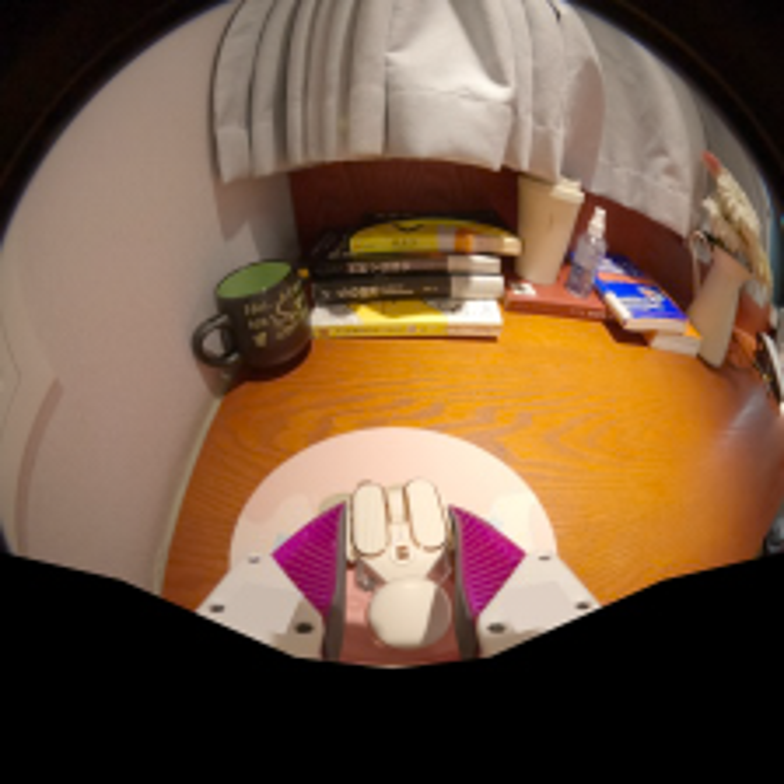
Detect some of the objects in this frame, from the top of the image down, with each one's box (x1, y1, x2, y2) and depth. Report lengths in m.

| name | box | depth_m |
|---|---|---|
| white paper cup | [514, 175, 584, 284] | 0.292 |
| clear spray bottle | [567, 206, 606, 298] | 0.308 |
| book | [360, 210, 508, 231] | 0.372 |
| book | [308, 217, 522, 262] | 0.334 |
| book | [308, 252, 500, 280] | 0.319 |
| book | [595, 256, 686, 332] | 0.305 |
| black mug | [192, 259, 312, 371] | 0.246 |
| book | [504, 262, 612, 322] | 0.352 |
| book | [312, 273, 504, 304] | 0.332 |
| book | [312, 301, 504, 340] | 0.328 |
| pink round mat | [231, 427, 556, 668] | 0.223 |

